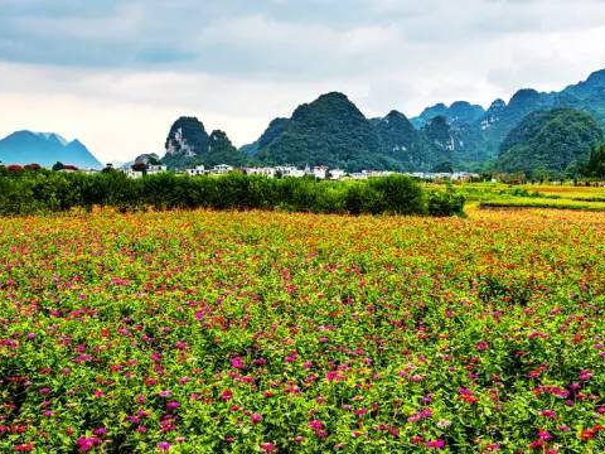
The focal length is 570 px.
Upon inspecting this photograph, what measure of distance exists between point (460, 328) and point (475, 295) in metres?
1.90

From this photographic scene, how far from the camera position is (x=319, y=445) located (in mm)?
4373

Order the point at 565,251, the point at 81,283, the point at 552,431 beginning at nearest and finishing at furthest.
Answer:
1. the point at 552,431
2. the point at 81,283
3. the point at 565,251

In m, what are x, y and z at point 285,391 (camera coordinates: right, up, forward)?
(-0.16, -1.58, 5.53)

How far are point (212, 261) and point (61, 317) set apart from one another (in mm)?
3871

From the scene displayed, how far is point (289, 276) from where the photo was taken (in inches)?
400

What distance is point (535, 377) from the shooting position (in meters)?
6.01

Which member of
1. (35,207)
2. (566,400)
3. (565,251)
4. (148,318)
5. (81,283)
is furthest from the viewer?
(35,207)

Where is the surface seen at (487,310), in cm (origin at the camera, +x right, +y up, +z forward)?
(267, -121, 819)

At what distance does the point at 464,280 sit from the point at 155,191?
18.6m

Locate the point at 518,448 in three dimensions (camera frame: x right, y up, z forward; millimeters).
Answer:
(1676, -1715, 4375)

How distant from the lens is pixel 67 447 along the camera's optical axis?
14.7ft

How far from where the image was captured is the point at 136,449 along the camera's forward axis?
4518 mm

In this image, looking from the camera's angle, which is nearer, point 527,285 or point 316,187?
point 527,285

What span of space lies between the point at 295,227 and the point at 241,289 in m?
8.75

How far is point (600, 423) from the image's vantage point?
4573 mm

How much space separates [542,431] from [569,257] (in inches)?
361

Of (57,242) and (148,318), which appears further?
(57,242)

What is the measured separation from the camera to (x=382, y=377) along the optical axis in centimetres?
559

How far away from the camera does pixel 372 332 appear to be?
7.29m

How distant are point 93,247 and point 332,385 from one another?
9.08 metres

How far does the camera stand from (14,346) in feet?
20.4

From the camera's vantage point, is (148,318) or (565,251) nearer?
(148,318)
